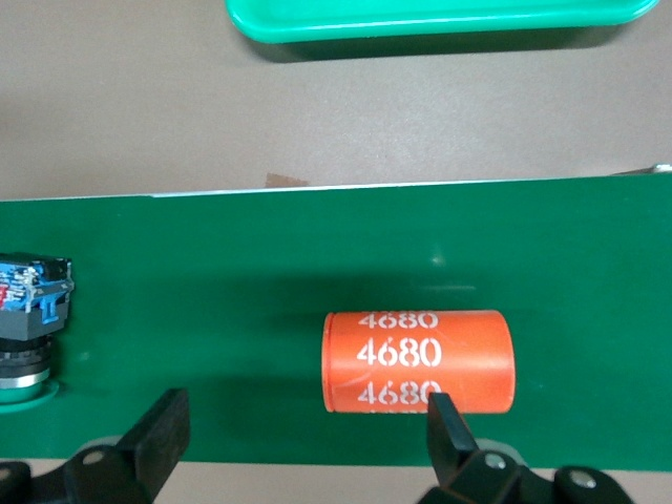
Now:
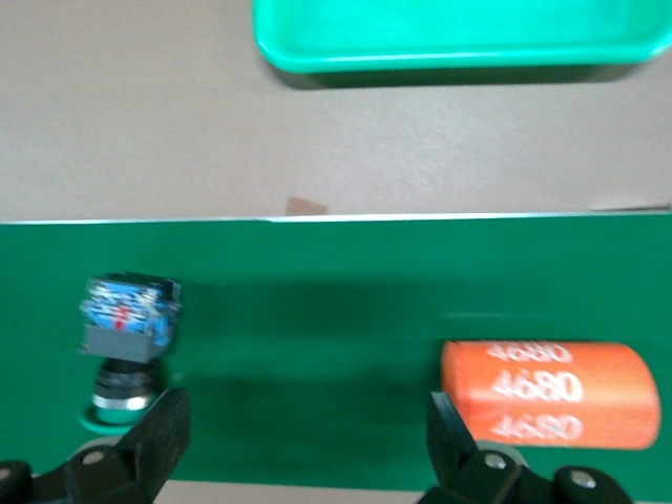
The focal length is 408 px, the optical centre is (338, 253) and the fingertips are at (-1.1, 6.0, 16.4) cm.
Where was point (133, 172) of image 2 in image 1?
[107, 152]
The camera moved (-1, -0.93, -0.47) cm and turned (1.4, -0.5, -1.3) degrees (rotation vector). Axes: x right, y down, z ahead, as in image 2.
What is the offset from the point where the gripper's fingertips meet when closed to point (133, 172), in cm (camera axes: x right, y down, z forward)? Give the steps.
Same point in image 1: (107, 152)
Lens distortion: small
With the camera's turn undone = (107, 152) rotated by (-1.4, 0.5, 1.3) degrees = (115, 158)
Disparity in x = 115 - 133 = -18 px
Pixels from centre = 115 - 338 = -223 px
Depth = (focal length * move right - pixels from centre * move ahead) / disparity = (408 * (-1) - (-223) * (-0.47)) / (-18) = (-408 - 104.81) / (-18) = -512.81 / (-18) = 28.5 cm
Right of the camera ≈ -14.5 cm
Down from the camera ≈ -5.7 cm
From the fingertips = (right, down, depth) - fingertips = (-14.5, -5.7, 28.5) - (-1.1, 6.0, 16.4) = (-13.4, -11.7, 12.1) cm
Would the fingertips close on that exact spot? no
